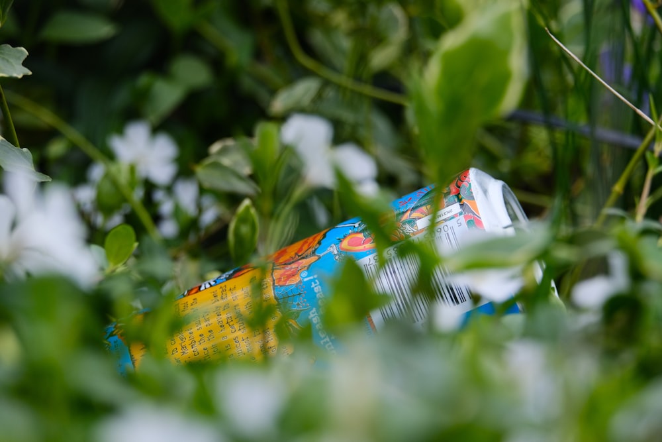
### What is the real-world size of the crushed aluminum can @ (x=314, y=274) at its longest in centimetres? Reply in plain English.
Around 14.9 centimeters long.

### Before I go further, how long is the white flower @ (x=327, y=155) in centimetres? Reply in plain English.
I'd say 4.6 centimeters.

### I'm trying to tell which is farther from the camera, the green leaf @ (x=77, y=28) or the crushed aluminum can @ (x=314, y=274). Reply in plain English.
The green leaf is further away.

